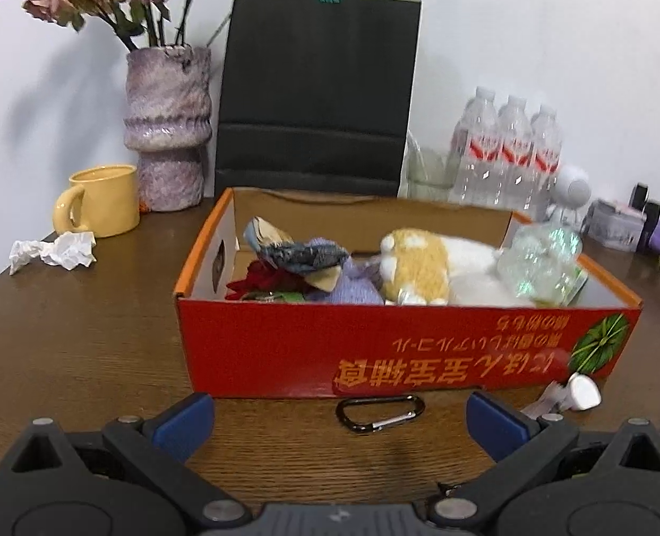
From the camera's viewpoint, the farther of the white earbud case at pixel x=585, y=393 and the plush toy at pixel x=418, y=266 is the plush toy.
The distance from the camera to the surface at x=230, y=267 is 37.0 cm.
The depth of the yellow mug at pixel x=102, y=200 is 42.8 cm.
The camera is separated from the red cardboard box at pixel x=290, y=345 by 21.1 cm.
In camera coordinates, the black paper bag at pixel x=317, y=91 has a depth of 49.1 cm.
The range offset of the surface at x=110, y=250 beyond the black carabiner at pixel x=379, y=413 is 18.6 cm.
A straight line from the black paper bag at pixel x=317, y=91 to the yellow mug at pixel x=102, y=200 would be 30.8 cm long.
